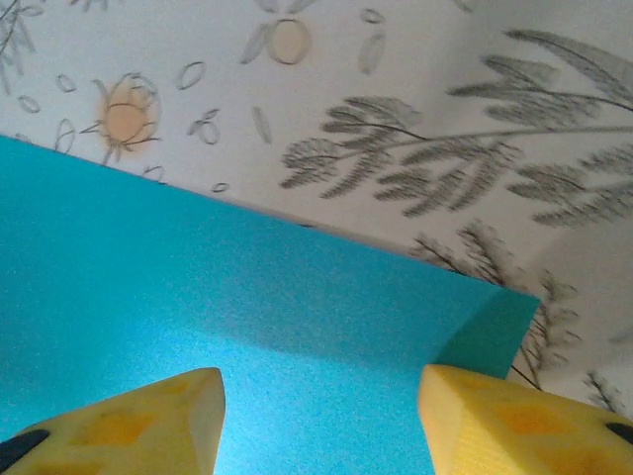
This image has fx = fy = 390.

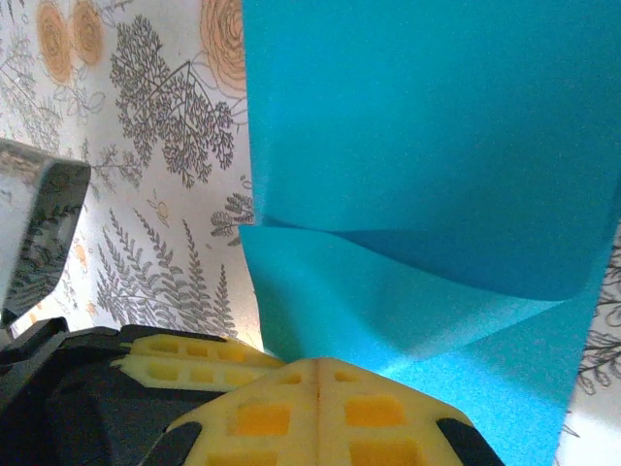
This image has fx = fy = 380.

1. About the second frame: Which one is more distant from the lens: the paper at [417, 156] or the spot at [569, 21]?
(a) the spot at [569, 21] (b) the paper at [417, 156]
b
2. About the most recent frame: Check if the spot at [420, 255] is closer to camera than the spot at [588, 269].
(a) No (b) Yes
a
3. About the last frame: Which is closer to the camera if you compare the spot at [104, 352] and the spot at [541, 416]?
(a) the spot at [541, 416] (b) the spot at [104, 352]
a
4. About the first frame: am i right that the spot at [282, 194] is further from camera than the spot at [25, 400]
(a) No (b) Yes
a
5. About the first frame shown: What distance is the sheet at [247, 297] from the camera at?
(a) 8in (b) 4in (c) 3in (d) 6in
b
